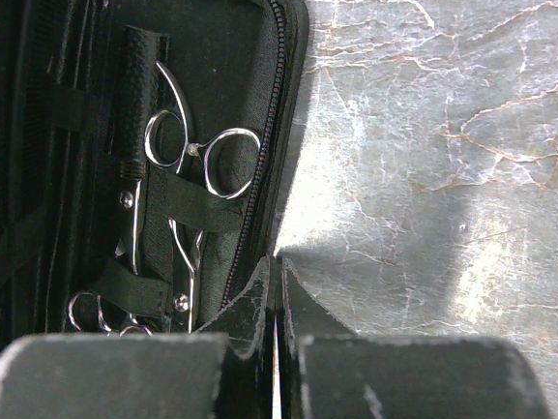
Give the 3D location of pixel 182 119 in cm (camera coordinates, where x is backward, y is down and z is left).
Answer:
(-15.2, -3.6, 3.9)

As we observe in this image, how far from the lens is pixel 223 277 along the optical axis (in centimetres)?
15.2

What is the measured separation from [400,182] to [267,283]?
6.0cm

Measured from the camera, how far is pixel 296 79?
5.54 inches

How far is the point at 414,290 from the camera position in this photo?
13.5 centimetres

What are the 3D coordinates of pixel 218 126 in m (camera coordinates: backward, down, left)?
(-0.150, -0.033, 0.024)

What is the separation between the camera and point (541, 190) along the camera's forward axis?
0.387 ft

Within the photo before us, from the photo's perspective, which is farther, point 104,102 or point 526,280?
point 104,102

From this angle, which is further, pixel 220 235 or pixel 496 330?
pixel 220 235

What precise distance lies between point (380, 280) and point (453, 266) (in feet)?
0.084

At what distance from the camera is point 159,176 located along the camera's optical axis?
0.519 feet

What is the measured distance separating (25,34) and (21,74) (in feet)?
0.047

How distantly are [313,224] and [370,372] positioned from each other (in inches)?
4.54

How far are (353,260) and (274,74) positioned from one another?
7.4cm

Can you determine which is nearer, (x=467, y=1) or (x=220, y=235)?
(x=467, y=1)

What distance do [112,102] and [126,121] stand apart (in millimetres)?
11

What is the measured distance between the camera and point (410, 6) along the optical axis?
0.417 ft

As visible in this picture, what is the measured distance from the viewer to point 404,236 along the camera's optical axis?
0.442ft

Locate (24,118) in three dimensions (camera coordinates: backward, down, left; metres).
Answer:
(-0.140, -0.034, 0.095)

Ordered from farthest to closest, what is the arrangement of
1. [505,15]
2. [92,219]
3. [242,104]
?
[92,219] > [242,104] > [505,15]

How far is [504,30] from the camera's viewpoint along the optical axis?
0.118 m

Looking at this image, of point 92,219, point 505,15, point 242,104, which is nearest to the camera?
point 505,15

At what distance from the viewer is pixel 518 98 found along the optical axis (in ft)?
0.387
